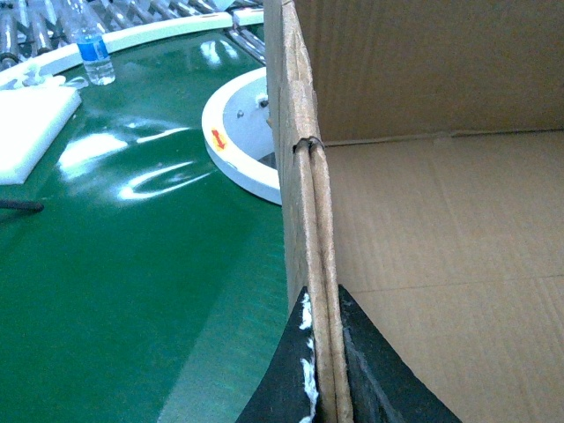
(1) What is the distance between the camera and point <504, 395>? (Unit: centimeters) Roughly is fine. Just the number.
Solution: 23
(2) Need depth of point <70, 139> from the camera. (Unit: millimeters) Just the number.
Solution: 719
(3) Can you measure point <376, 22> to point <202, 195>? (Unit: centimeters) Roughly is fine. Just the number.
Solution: 42
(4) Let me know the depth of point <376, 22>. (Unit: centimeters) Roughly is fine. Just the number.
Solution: 23
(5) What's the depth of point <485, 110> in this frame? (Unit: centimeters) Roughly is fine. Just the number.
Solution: 31
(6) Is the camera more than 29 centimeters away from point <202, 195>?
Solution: yes
